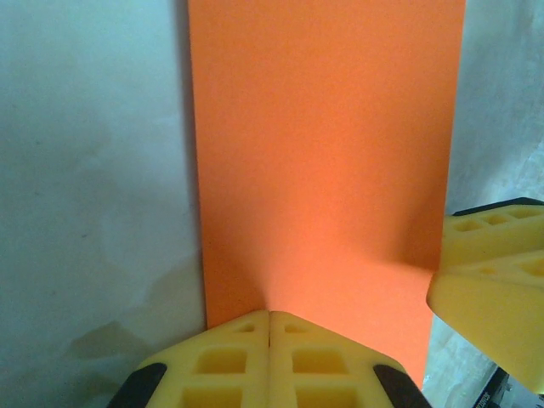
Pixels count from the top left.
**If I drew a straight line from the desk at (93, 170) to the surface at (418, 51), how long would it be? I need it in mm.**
~93 millimetres

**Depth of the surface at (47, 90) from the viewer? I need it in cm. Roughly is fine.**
~5 centimetres

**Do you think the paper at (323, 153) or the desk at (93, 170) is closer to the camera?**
The desk

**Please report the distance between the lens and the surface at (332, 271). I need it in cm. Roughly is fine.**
~10 centimetres

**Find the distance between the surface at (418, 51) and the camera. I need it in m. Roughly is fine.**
~0.10 metres

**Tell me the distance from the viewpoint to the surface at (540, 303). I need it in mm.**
~89 millimetres

